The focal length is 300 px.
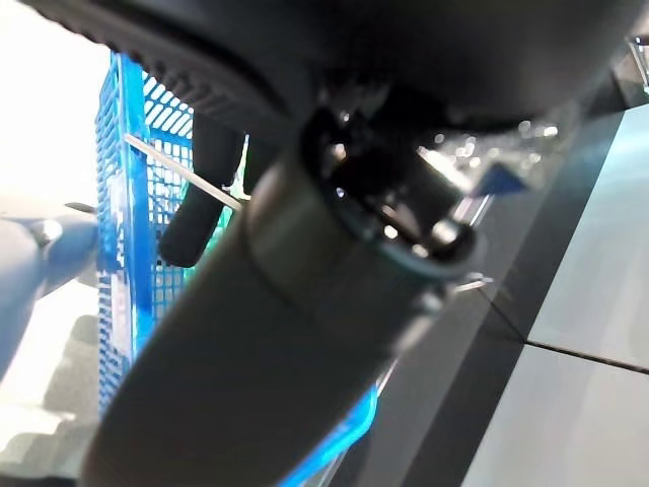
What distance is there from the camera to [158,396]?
53mm

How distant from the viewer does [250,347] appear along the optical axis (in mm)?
50

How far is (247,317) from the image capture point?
49 millimetres

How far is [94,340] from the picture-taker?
432 millimetres

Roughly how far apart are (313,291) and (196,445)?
3.6 centimetres

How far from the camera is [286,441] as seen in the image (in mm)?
55

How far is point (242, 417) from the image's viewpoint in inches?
2.05

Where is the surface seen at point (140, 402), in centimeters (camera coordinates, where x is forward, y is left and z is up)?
(5.4, 3.3, -2.5)

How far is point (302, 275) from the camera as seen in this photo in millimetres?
47

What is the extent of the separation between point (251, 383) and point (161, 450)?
0.074ft

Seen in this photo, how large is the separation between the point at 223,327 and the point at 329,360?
1.8 centimetres

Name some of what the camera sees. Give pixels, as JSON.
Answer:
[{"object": "wire handle", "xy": [184, 172]}]

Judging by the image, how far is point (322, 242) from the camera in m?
0.046

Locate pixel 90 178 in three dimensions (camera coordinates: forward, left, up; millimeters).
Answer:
(441, 344, 116)
